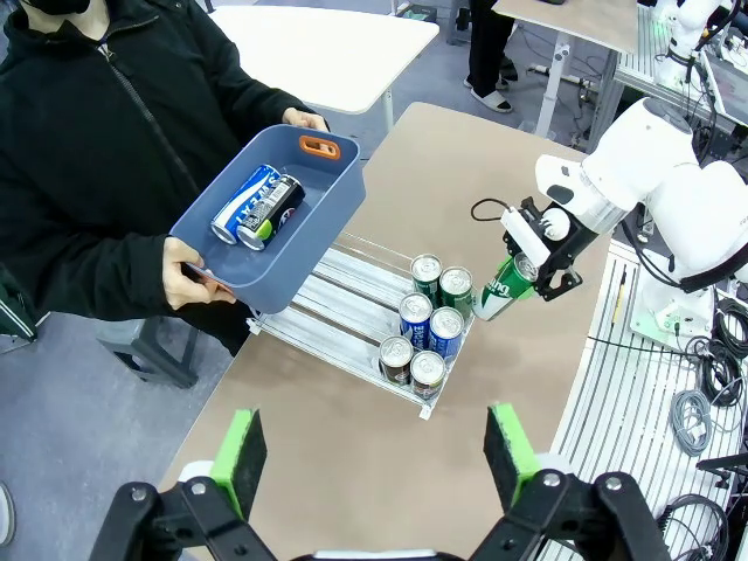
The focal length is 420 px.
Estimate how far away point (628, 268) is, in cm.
94.7
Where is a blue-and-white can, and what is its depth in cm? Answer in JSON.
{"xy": [258, 186], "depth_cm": 61.0}
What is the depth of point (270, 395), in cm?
73.4
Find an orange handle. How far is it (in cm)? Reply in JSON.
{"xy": [325, 149], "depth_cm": 63.7}
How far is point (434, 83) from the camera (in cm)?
254.3
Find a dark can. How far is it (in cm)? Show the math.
Location: (274, 209)
Opposite edges: (245, 244), (298, 180)
Apparent size = √((298 − 245)² + (244 − 180)²) = 83 px
Actual size ≈ 12.4 cm
Depth = focal length × actual size / apparent size = 420 × 12.4 / 83 = 62.7 cm
